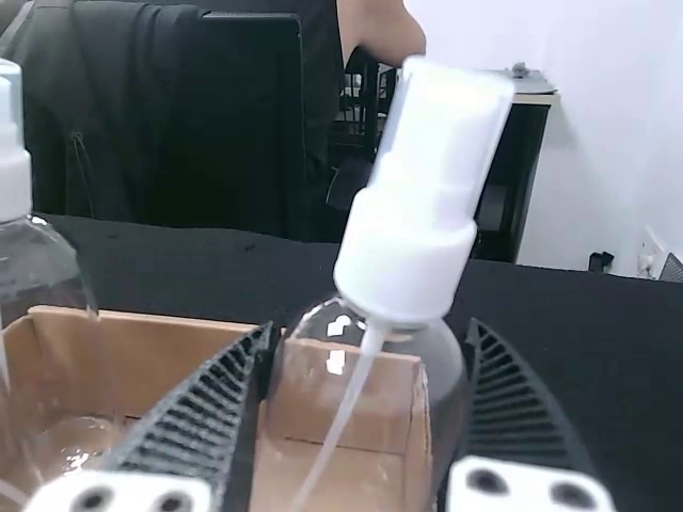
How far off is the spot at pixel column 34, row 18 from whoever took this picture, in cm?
53.0 centimeters
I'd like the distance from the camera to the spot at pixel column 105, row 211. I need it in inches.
24.6 inches
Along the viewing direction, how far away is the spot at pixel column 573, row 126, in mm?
1399 millimeters
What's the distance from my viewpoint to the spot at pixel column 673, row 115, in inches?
42.7 inches
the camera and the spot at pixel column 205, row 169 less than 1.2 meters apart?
Yes
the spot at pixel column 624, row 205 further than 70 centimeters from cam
Yes
